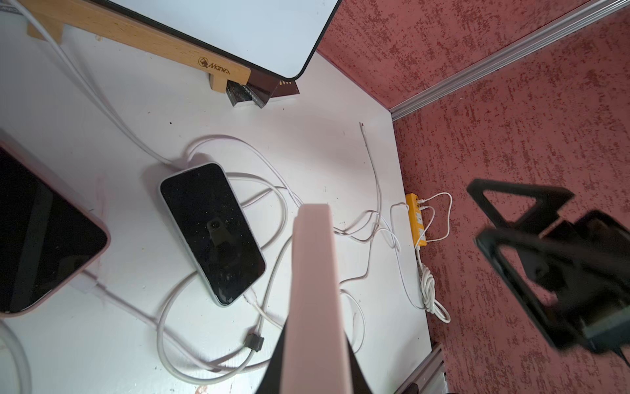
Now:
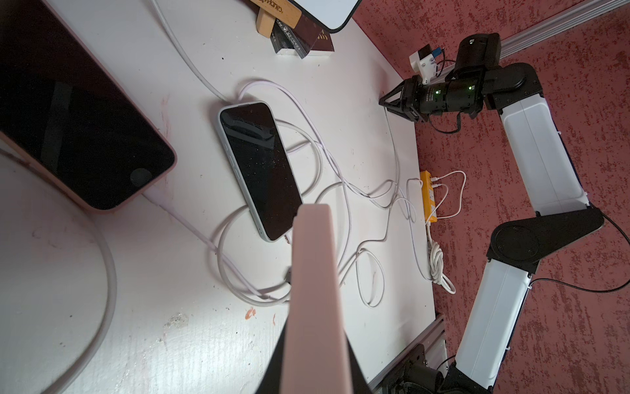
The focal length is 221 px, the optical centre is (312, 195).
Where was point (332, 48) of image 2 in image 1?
[296, 91]
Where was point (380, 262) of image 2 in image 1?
[360, 302]
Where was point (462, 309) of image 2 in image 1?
[459, 337]
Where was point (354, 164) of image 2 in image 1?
[327, 202]
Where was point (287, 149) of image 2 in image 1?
[245, 202]
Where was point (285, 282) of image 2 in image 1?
[244, 346]
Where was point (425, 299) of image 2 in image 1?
[418, 331]
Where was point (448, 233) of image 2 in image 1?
[439, 256]
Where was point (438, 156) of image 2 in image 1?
[423, 178]
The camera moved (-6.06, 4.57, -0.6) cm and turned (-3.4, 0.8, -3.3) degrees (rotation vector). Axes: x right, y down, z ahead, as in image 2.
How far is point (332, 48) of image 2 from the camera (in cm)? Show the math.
In image 1: (296, 91)
Lens distortion: small, but non-square pixels can throw off triangulation
Depth by eye ~ 40.9 cm
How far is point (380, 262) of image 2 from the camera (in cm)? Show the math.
In image 1: (360, 302)
Lens distortion: small, but non-square pixels can throw off triangulation
Depth by eye ~ 46.1 cm
